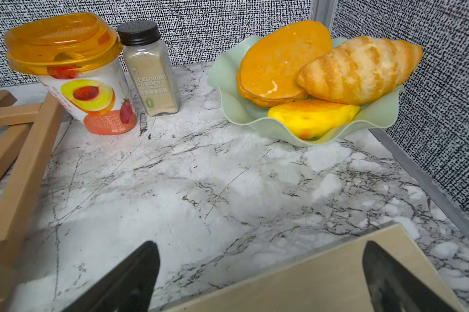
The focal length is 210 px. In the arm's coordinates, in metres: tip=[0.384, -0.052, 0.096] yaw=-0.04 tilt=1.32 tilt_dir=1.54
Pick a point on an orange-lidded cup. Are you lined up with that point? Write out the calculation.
Orange-lidded cup: at (75, 74)
Going straight down, the gripper lands at: (262, 307)
Offset right in the image ≈ -0.186 m
Offset up in the image ≈ 0.153 m
Image right, in the arm's axes = (cos(yaw), sin(yaw)) = (cos(-0.04), sin(-0.04)) = (0.999, -0.040)
Image up, in the arm's axes = (-sin(yaw), cos(yaw)) = (0.040, 0.999)
Move = offset right × image right + offset up × image up = -0.186 × (0.999, -0.040) + 0.153 × (0.040, 0.999) = (-0.180, 0.160) m
New position = tip + move = (0.384, -0.052) + (-0.180, 0.160) = (0.204, 0.108) m
Length of the move = √((-0.180)² + 0.160²) = 0.241 m
Lined up (within 0.02 m)? 0.241 ≥ 0.02, so no
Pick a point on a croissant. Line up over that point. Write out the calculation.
Croissant: at (358, 67)
Going straight down, the gripper lands at: (262, 307)
Offset right in the image ≈ 0.101 m
Offset up in the image ≈ 0.176 m
Image right, in the arm's axes = (cos(yaw), sin(yaw)) = (cos(-0.04), sin(-0.04)) = (0.999, -0.040)
Image up, in the arm's axes = (-sin(yaw), cos(yaw)) = (0.040, 0.999)
Move = offset right × image right + offset up × image up = 0.101 × (0.999, -0.040) + 0.176 × (0.040, 0.999) = (0.108, 0.172) m
New position = tip + move = (0.384, -0.052) + (0.108, 0.172) = (0.492, 0.120) m
Length of the move = √(0.108² + 0.172²) = 0.203 m
Lined up already (within 0.02 m)? 0.203 ≥ 0.02, so no
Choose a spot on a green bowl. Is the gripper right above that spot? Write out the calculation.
Green bowl: at (377, 116)
Going straight down, the gripper lands at: (262, 307)
Offset right in the image ≈ 0.119 m
Offset up in the image ≈ 0.141 m
Image right, in the arm's axes = (cos(yaw), sin(yaw)) = (cos(-0.04), sin(-0.04)) = (0.999, -0.040)
Image up, in the arm's axes = (-sin(yaw), cos(yaw)) = (0.040, 0.999)
Move = offset right × image right + offset up × image up = 0.119 × (0.999, -0.040) + 0.141 × (0.040, 0.999) = (0.125, 0.136) m
New position = tip + move = (0.384, -0.052) + (0.125, 0.136) = (0.509, 0.084) m
Length of the move = √(0.125² + 0.136²) = 0.185 m
Lined up (within 0.02 m)? 0.185 ≥ 0.02, so no
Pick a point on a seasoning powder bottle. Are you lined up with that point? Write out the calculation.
Seasoning powder bottle: at (150, 70)
Going straight down, the gripper lands at: (262, 307)
Offset right in the image ≈ -0.138 m
Offset up in the image ≈ 0.202 m
Image right, in the arm's axes = (cos(yaw), sin(yaw)) = (cos(-0.04), sin(-0.04)) = (0.999, -0.040)
Image up, in the arm's axes = (-sin(yaw), cos(yaw)) = (0.040, 0.999)
Move = offset right × image right + offset up × image up = -0.138 × (0.999, -0.040) + 0.202 × (0.040, 0.999) = (-0.130, 0.207) m
New position = tip + move = (0.384, -0.052) + (-0.130, 0.207) = (0.254, 0.155) m
Length of the move = √((-0.130)² + 0.207²) = 0.244 m
Lined up (within 0.02 m)? 0.244 ≥ 0.02, so no
